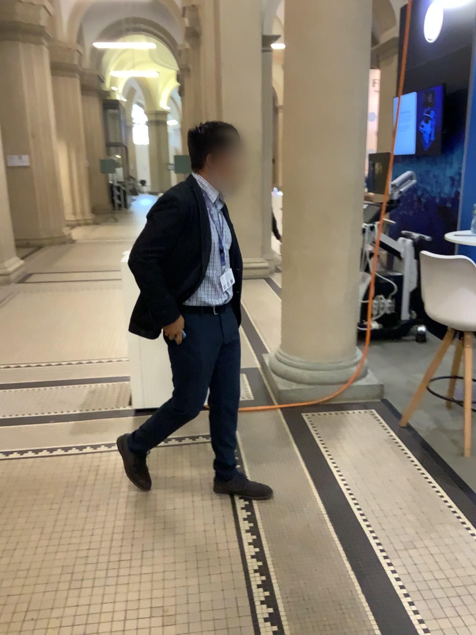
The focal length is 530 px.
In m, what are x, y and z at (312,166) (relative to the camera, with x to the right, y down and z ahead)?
(0.45, -0.91, 3.24)

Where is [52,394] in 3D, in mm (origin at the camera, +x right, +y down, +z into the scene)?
(-1322, 557, 3752)

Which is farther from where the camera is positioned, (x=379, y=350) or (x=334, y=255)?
(x=379, y=350)

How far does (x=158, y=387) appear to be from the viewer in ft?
10.6

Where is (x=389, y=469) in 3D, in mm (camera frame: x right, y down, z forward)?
(776, 791, 2742)

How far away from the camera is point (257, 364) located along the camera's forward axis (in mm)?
3957

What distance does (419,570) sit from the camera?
2.06 m

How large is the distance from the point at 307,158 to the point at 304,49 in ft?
1.99

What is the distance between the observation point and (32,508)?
98.3 inches

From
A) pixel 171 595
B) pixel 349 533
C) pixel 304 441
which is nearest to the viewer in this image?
pixel 171 595

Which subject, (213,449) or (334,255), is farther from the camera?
(334,255)

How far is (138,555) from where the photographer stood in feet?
7.13

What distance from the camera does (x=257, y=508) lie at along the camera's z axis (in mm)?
2443

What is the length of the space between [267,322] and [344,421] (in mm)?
1782

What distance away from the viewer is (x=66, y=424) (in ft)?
10.9

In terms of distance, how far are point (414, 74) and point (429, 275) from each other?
8.73 feet

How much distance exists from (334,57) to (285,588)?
2.76m

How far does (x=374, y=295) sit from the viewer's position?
15.3 feet

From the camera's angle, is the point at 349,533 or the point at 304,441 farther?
the point at 304,441

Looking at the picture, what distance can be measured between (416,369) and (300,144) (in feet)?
6.34

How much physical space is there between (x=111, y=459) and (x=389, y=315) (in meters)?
2.84

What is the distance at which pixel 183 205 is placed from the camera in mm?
2111

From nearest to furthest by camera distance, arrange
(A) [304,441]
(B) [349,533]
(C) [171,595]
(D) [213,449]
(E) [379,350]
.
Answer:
(C) [171,595] → (B) [349,533] → (D) [213,449] → (A) [304,441] → (E) [379,350]
